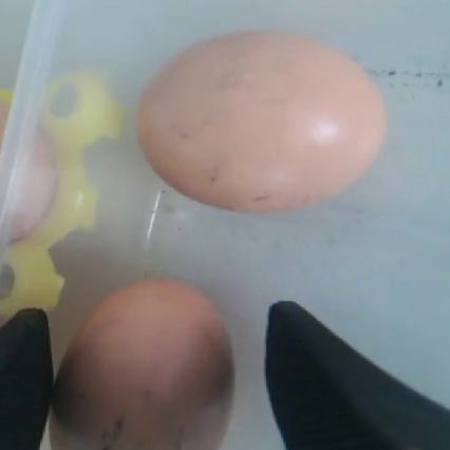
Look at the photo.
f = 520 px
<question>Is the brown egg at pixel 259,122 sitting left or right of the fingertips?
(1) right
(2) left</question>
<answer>(1)</answer>
